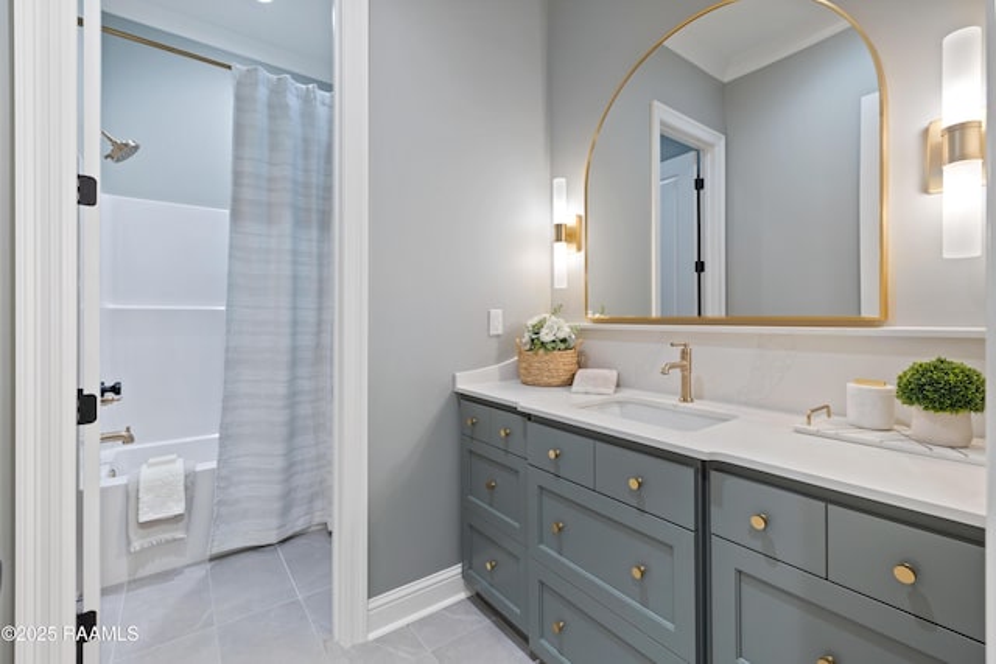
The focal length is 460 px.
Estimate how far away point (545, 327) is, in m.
1.943
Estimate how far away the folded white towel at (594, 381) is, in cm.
181.2
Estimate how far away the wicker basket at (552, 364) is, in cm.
192.0
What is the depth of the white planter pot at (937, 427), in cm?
101.6
